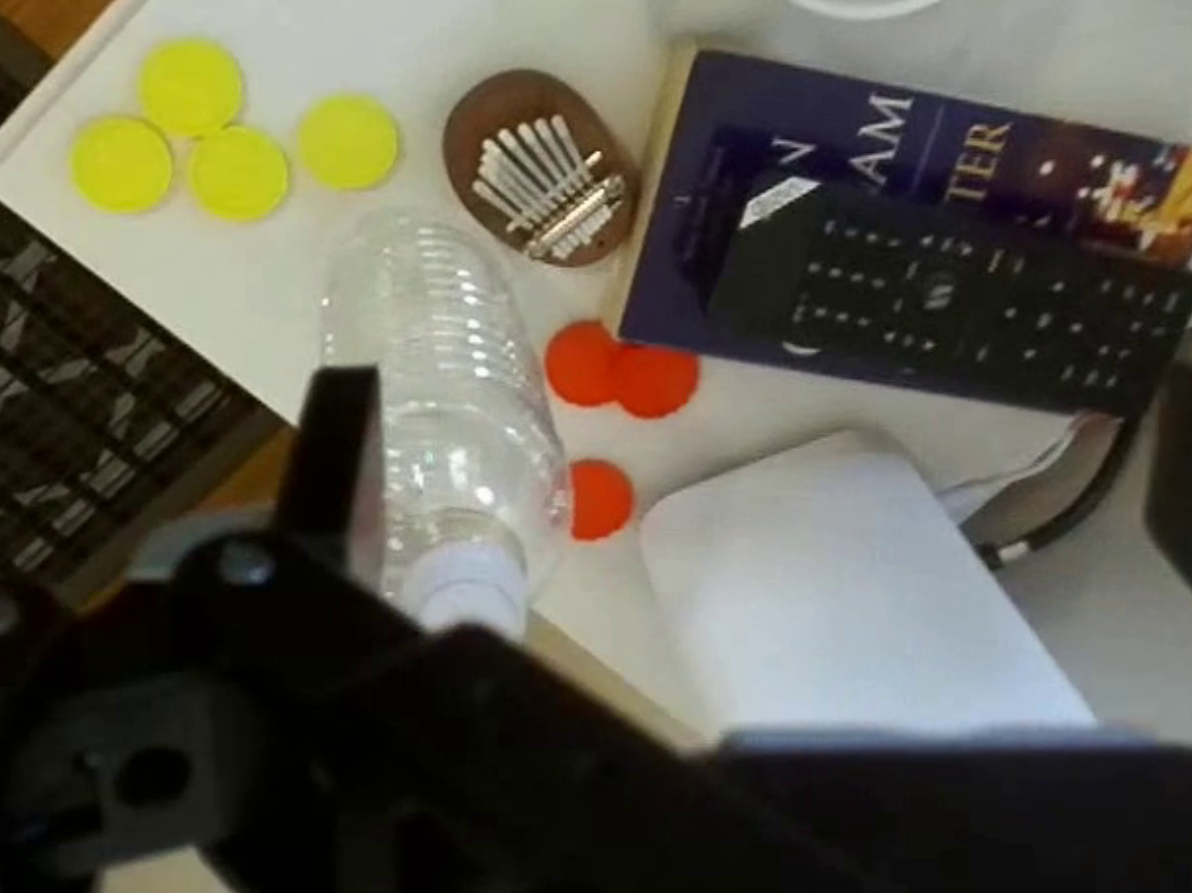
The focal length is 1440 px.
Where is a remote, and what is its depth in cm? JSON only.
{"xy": [958, 301], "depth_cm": 46.2}
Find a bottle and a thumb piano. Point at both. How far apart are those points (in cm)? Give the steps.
Bottle: at (441, 366), depth ~ 37.3 cm
Thumb piano: at (536, 164), depth ~ 46.2 cm
Offset in the image plane ~ 6.3 cm
Depth offset = 46.2 - 37.3 = 8.9 cm
Distance = sqrt(offset in the image plane**2 + depth offset**2) = sqrt(6.3**2 + 8.9**2) = 10.9 cm
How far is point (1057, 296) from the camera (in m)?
0.47
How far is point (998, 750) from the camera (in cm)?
9.7
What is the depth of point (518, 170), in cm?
46.2
